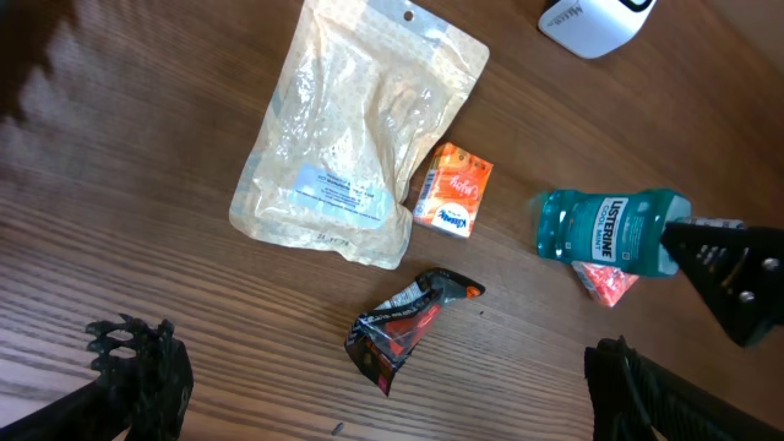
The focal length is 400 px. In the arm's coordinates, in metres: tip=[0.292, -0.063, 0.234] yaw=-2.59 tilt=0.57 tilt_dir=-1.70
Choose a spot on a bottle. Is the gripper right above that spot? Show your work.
Bottle: at (600, 228)
Going straight down, the gripper lands at: (278, 253)
Gap right in the picture ≈ 0.274 m
Gap up in the picture ≈ 0.023 m
Picture right, in the arm's axes = (cos(yaw), sin(yaw)) = (cos(-2.59), sin(-2.59)) = (-0.852, -0.524)
Picture up, in the arm's axes = (-sin(yaw), cos(yaw)) = (0.524, -0.852)
Move = gap right × picture right + gap up × picture up = 0.274 × (-0.852, -0.524) + 0.023 × (0.524, -0.852) = (-0.221, -0.163) m
New position = tip + move = (0.292, -0.063) + (-0.221, -0.163) = (0.071, -0.226) m
Length of the move = √((-0.221)² + (-0.163)²) = 0.275 m
Lined up (within 0.02 m)? 0.275 ≥ 0.02, so no
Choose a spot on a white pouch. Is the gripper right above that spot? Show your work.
White pouch: at (382, 67)
Going straight down, the gripper lands at: (278, 253)
Gap right in the picture ≈ 0.077 m
Gap up in the picture ≈ 0.151 m
Picture right, in the arm's axes = (cos(yaw), sin(yaw)) = (cos(-2.59), sin(-2.59)) = (-0.852, -0.524)
Picture up, in the arm's axes = (-sin(yaw), cos(yaw)) = (0.524, -0.852)
Move = gap right × picture right + gap up × picture up = 0.077 × (-0.852, -0.524) + 0.151 × (0.524, -0.852) = (0.014, -0.169) m
New position = tip + move = (0.292, -0.063) + (0.014, -0.169) = (0.306, -0.232) m
Length of the move = √(0.014² + (-0.169)²) = 0.170 m
Lined up (within 0.02 m)? 0.170 ≥ 0.02, so no
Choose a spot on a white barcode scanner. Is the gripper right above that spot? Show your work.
White barcode scanner: at (592, 25)
Going straight down, the gripper lands at: (278, 253)
Gap right in the picture ≈ 0.291 m
Gap up in the picture ≈ 0.221 m
Picture right, in the arm's axes = (cos(yaw), sin(yaw)) = (cos(-2.59), sin(-2.59)) = (-0.852, -0.524)
Picture up, in the arm's axes = (-sin(yaw), cos(yaw)) = (0.524, -0.852)
Move = gap right × picture right + gap up × picture up = 0.291 × (-0.852, -0.524) + 0.221 × (0.524, -0.852) = (-0.132, -0.341) m
New position = tip + move = (0.292, -0.063) + (-0.132, -0.341) = (0.160, -0.404) m
Length of the move = √((-0.132)² + (-0.341)²) = 0.366 m
Lined up (within 0.02 m)? 0.366 ≥ 0.02, so no
